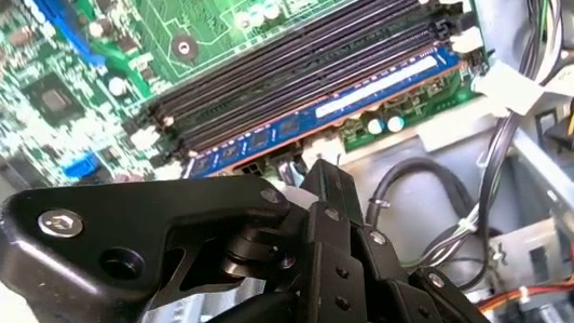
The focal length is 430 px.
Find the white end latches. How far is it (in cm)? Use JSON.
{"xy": [466, 40], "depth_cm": 17.7}
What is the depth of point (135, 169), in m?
0.228
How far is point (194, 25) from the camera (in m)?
0.188
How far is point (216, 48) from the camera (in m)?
0.193
